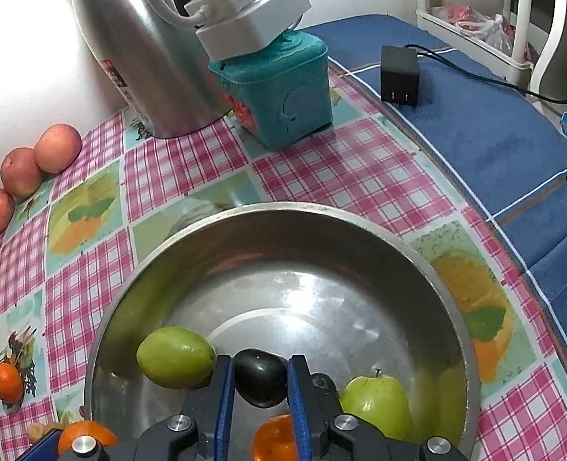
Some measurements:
the depth at the surface at column 490, row 212? Roughly is fine. Write numbers in words.
=> Twenty centimetres.
Depth of the surface at column 1, row 398 from the viewer? Roughly is fine. Write numbers in words.
=> Seventeen centimetres.
How much more distant from the viewpoint is the surface at column 358, row 172 than the surface at column 468, row 282? Roughly is fine. Write numbers in words.
=> Six centimetres.
Relative to the surface at column 371, row 334, how far back does the surface at column 424, row 175 sit? Roughly is fine. Write numbers in words.
=> Five centimetres.
